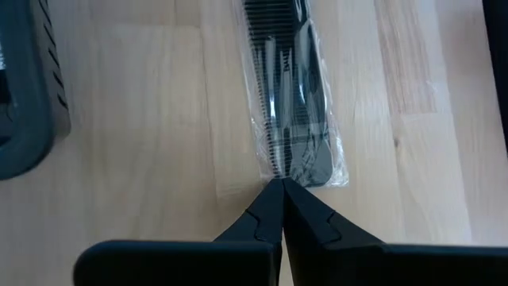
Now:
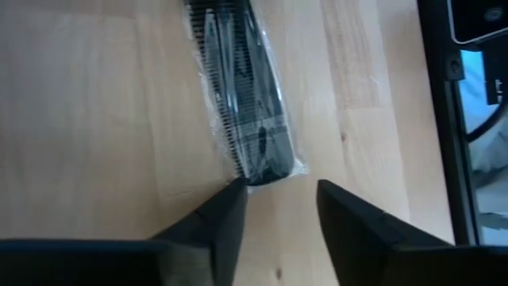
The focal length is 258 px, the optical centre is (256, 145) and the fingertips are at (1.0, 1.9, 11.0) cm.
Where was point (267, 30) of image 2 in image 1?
[321, 33]
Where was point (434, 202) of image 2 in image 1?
[501, 220]
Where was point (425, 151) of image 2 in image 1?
[489, 161]
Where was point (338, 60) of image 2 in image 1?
[392, 64]
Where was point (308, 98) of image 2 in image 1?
[360, 101]
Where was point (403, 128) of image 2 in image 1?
[464, 135]
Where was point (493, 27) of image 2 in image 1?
out of view
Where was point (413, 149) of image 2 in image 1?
[475, 159]
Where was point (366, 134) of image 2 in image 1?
[421, 141]
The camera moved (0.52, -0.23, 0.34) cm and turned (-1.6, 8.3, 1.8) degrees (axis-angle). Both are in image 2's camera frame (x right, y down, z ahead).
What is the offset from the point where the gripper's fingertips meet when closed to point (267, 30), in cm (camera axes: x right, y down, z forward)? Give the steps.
Same point in image 1: (321, 33)
Lens distortion: small
With the camera's turn undone = (321, 33) rotated by (1.6, -8.3, -1.8) degrees = (279, 26)
Shift in x = 279 − 267 = 12 px
Pixels from centre = 279 − 256 = 23 px
Depth = (focal length × move right − pixels from centre × move ahead) / shift = (258 × 0.52 − 23 × 0.34) / 12 = (134.16 − 7.82) / 12 = 126.34 / 12 = 10.5 cm
Right of the camera = (x − centre x) × depth / focal length = (267 − 256) × 10.5 / 258 = 0.4 cm
Down from the camera = (y − centre y) × depth / focal length = (30 − 145) × 10.5 / 258 = -4.7 cm
Offset = (right, down, depth) − fingertips = (0.4, -4.7, 10.5) − (1.0, 1.9, 11.0) = (-0.6, -6.6, -0.5) cm
Is that point where the fingertips would close? no
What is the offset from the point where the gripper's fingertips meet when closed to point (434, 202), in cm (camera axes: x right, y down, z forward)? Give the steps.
Same point in image 1: (501, 220)
Lens distortion: small
With the camera's turn undone = (501, 220) rotated by (1.6, -8.3, -1.8) degrees = (439, 198)
Shift in x = 439 − 434 = 5 px, too small to triangulate
Depth ≈ 14.8 cm
Right of the camera ≈ 10.4 cm
Down from the camera ≈ 3.3 cm
Offset = (right, down, depth) − fingertips = (10.4, 3.3, 14.8) − (1.0, 1.9, 11.0) = (9.4, 1.4, 3.8) cm
Is that point where the fingertips would close? no
